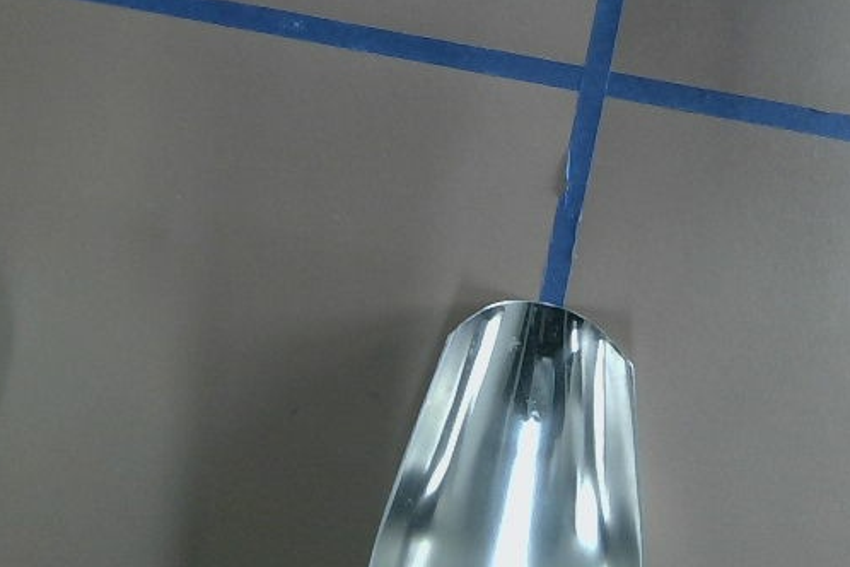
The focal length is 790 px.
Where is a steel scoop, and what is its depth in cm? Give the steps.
Pixel: (511, 523)
Edge pixels: (403, 461), (635, 461)
Span in the image = 635 - 403 = 232 px
Real span ~ 8.6 cm
Depth = focal length * real span / span in the image = 790 * 8.6 / 232 = 29.3 cm
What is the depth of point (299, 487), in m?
0.315
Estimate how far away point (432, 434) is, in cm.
29.3
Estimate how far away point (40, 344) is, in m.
0.314
